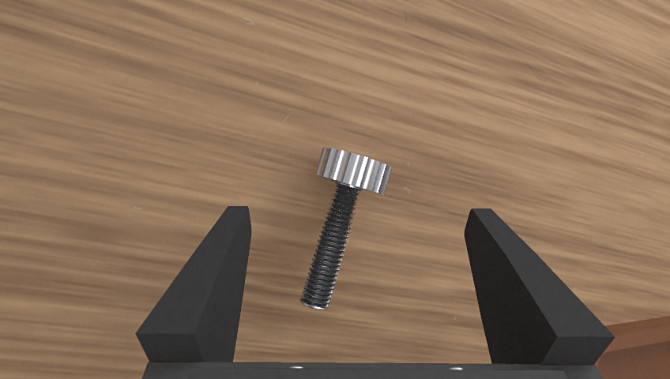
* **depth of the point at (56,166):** 0.146 m.
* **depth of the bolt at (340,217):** 0.160 m.
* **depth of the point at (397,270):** 0.189 m.
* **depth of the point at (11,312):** 0.146 m.
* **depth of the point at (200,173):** 0.161 m.
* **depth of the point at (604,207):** 0.223 m.
